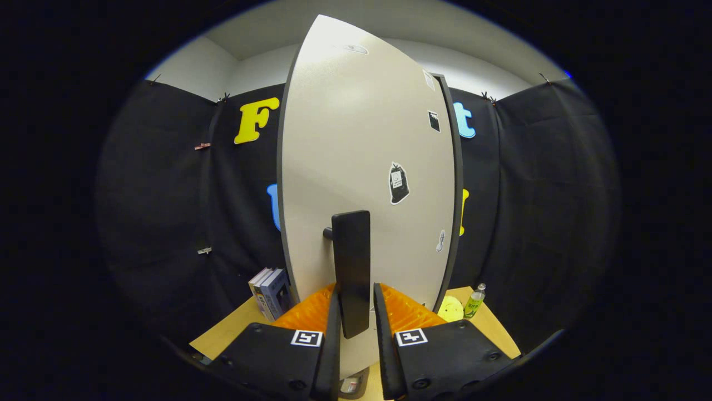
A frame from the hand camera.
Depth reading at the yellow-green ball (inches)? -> 20.8 inches
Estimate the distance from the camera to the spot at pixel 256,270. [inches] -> 34.0 inches
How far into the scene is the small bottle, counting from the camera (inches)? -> 19.1 inches
